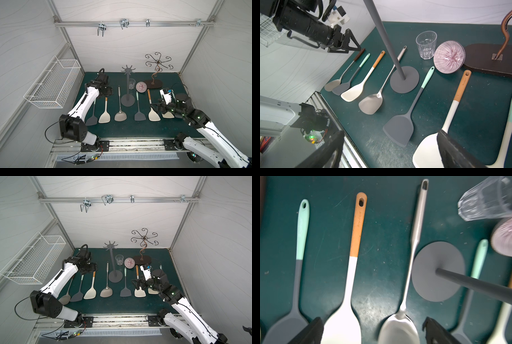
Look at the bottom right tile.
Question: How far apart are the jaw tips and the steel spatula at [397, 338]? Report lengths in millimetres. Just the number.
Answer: 237

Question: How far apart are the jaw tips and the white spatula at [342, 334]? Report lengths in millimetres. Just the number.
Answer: 208

